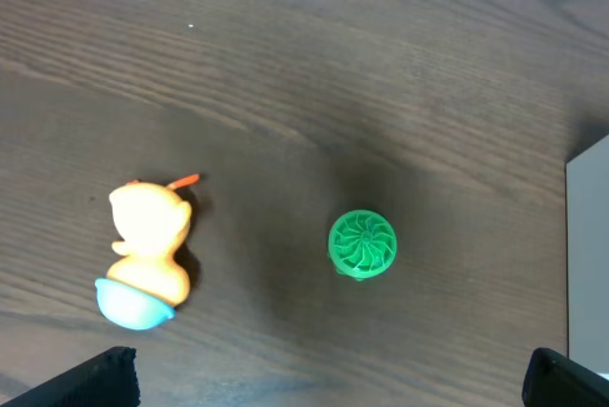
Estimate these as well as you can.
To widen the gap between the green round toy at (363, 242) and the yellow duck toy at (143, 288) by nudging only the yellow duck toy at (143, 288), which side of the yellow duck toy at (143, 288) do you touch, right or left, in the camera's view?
right
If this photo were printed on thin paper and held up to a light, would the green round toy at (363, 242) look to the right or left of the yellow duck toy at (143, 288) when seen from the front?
right
